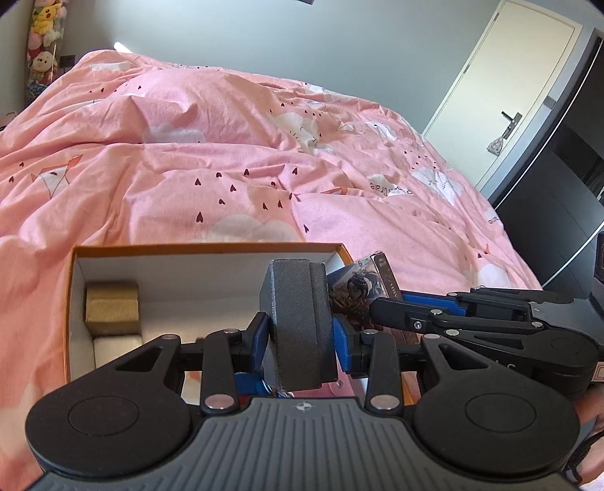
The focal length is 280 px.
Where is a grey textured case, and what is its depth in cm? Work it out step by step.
Position in the image: (298, 321)
Edges: (288, 259), (307, 390)
Size in the image = √((307 − 288)² + (390 − 259)²) = 132 px
Real size ≈ 7.0 cm
Distance from the camera = focal length × real size ÷ size in the image = 280 × 7.0 ÷ 132 = 14.8 cm
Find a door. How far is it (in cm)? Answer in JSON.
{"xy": [510, 94], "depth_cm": 150.0}
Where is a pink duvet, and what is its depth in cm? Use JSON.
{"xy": [264, 170], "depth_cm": 52.7}
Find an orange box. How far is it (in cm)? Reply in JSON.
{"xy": [204, 249], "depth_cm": 26.4}
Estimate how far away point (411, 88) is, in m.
1.978
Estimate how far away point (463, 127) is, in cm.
196.7
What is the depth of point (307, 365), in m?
0.135
